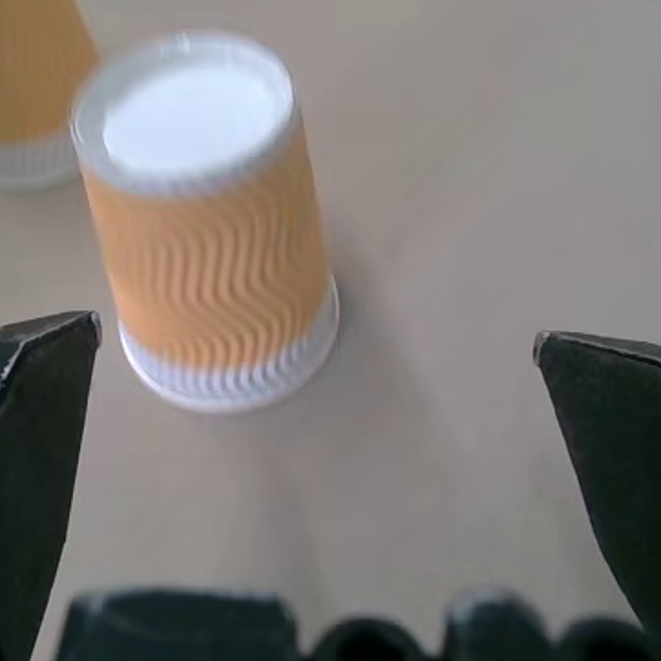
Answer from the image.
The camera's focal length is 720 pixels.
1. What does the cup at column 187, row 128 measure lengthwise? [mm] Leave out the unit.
104
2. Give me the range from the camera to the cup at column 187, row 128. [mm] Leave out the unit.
167
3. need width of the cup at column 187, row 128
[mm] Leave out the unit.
57
